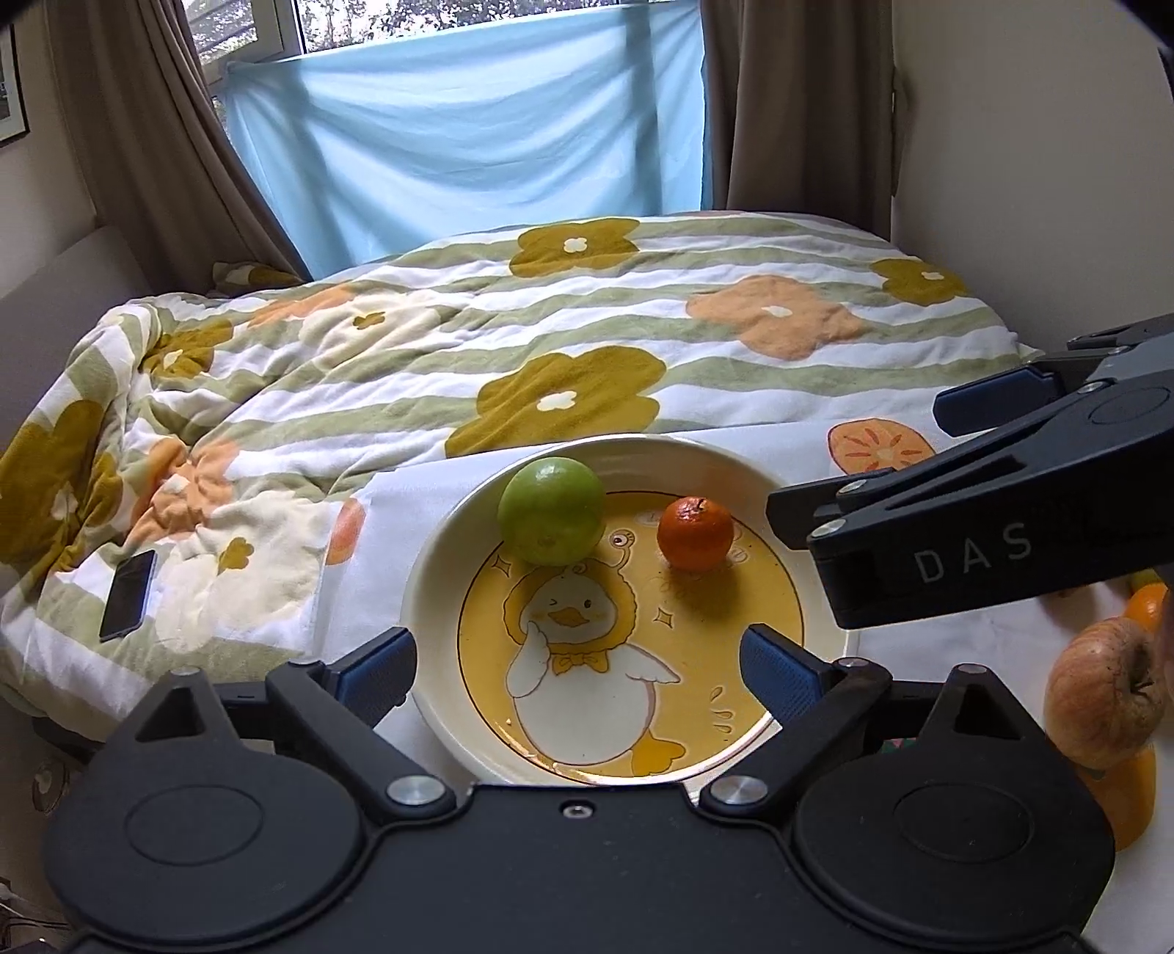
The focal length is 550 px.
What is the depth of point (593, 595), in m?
0.26
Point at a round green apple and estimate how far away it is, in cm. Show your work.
Position in the image: (552, 505)
Opposite edges: (550, 565), (552, 457)
Size in pixels = √((552 - 550)² + (565 - 457)²) = 108 px
True size ≈ 5.0 cm
Distance from the camera = focal length × true size / size in pixels = 550 × 5.0 / 108 = 25.5 cm
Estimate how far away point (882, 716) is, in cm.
8.5
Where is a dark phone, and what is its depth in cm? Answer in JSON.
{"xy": [132, 577], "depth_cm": 54.5}
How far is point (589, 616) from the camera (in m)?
0.25
